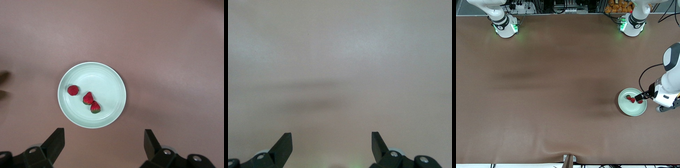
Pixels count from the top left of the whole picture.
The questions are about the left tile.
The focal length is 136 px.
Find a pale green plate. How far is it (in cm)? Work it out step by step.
Position in the image: (105, 75)
Edge pixels: (57, 95), (126, 95)
Size in pixels = 126 - 57 = 69 px
Real size ≈ 19.9 cm
Depth = focal length · real size / size in pixels = 136 · 19.9 / 69 = 39.2 cm
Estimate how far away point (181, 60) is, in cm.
40.7
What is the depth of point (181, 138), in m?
0.453
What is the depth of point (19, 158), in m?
0.103
